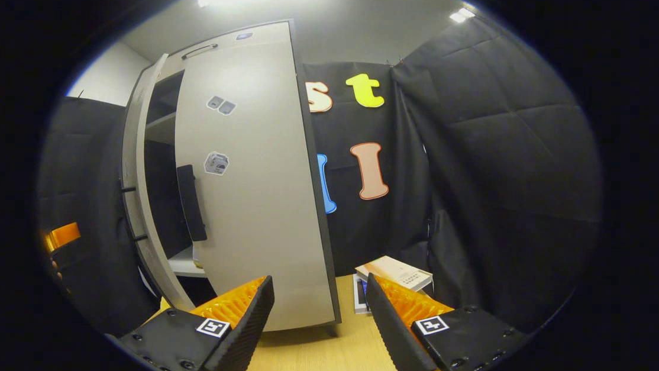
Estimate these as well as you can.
Input: Give a pixel on a white shelf, and its distance along the optical axis in mm.
Output: 181,263, 360 mm
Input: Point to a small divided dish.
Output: not in view
